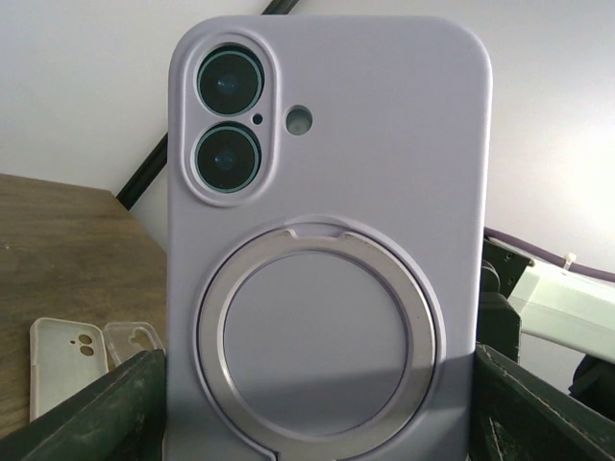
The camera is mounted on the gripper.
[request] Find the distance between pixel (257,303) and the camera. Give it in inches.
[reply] Estimated at 3.2 inches.
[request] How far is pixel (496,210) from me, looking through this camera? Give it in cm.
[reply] Depth: 65.5 centimeters.
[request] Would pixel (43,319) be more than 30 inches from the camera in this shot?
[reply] No.
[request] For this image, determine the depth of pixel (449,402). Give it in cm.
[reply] About 8.1 centimeters from the camera.
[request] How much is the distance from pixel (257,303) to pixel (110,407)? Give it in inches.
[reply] Around 1.3 inches.
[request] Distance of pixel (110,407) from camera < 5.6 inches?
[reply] Yes.
